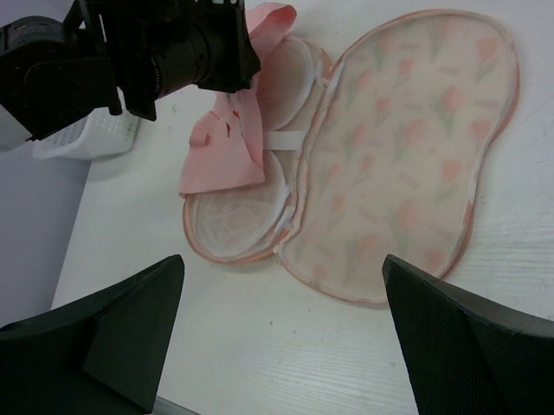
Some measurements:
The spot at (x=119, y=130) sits 649mm from the camera.
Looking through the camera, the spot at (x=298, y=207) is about 382mm away.
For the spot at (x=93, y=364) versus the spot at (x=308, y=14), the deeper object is the spot at (x=308, y=14).
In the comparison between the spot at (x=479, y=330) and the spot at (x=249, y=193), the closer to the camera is the spot at (x=479, y=330).
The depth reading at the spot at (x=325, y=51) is 438mm.
